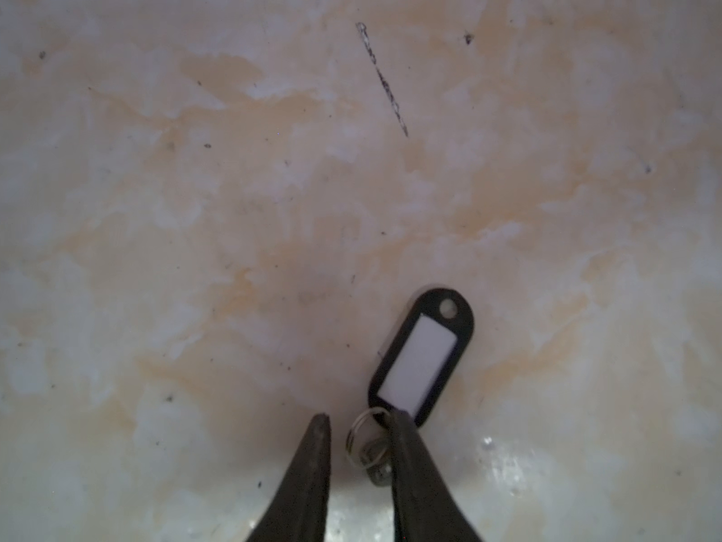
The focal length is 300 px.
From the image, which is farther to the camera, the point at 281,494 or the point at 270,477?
the point at 270,477

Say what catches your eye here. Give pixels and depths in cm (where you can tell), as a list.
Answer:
- split ring (352, 433)
- blurred keys (420, 357): 10.5 cm

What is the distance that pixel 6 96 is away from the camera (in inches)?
4.09

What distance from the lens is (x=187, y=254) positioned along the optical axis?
0.104 meters

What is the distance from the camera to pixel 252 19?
107 millimetres

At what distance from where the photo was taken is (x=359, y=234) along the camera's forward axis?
0.347ft

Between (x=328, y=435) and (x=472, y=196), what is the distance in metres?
0.087

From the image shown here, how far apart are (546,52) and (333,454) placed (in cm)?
15.3

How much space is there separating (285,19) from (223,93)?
3.4 cm

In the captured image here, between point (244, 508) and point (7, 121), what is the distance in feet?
0.485

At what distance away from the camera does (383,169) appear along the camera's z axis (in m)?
0.107

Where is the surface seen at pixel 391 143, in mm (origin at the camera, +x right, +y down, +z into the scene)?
(11, -42, 107)

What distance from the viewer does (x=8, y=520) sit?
100mm

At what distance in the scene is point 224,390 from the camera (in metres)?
0.103

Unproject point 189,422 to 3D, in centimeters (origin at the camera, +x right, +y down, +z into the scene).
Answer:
(-5.7, 4.7, 10.2)

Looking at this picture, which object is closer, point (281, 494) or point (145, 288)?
point (281, 494)

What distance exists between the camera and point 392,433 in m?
0.092
